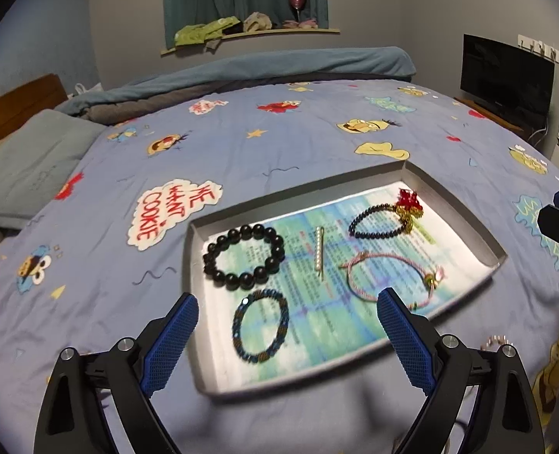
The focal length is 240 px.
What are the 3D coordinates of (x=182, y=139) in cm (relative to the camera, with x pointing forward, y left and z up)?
(54.0, 24.6, 22.1)

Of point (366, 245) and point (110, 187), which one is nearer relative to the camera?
point (366, 245)

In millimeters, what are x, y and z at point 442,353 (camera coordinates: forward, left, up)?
(59, -56, -44)

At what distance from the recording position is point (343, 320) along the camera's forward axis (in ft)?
0.604

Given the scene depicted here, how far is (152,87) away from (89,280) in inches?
38.01

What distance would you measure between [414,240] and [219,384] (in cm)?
23.6

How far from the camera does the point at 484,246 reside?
18.2cm

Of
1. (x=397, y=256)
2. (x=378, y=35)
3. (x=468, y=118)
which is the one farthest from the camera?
(x=378, y=35)

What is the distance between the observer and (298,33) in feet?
5.291

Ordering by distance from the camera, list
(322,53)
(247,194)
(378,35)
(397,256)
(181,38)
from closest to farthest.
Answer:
1. (397,256)
2. (247,194)
3. (322,53)
4. (181,38)
5. (378,35)

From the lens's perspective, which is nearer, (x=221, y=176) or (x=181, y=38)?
(x=221, y=176)

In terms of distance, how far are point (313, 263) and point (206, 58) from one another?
2172 mm

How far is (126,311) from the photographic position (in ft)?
0.687

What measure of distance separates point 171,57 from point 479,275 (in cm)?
236.0

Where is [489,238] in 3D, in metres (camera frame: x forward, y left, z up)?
(0.175, -0.216, -0.012)

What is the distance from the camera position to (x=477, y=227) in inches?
7.47

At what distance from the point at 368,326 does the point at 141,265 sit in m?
0.258

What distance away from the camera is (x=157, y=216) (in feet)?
1.038

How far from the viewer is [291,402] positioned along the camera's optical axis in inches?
5.41

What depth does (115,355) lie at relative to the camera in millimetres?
59

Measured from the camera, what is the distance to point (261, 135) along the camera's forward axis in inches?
19.25
